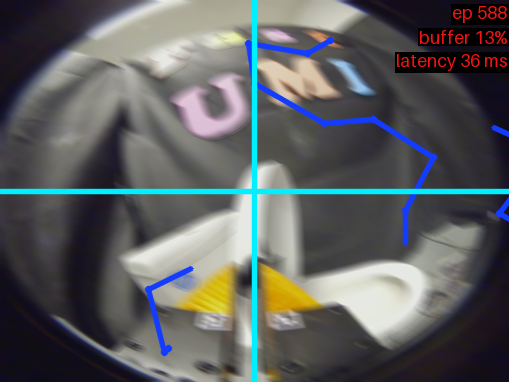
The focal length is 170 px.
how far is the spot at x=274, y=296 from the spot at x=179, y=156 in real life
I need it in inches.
26.8 inches
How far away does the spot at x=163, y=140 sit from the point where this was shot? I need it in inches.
25.1 inches
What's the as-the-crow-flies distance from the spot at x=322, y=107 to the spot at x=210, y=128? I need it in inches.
18.5 inches
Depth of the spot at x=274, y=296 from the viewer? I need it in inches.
3.4 inches
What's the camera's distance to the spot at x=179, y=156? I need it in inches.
25.3 inches
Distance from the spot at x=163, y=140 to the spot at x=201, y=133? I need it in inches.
6.8 inches
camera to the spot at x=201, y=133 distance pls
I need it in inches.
25.0 inches
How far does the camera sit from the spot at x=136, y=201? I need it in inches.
24.0 inches
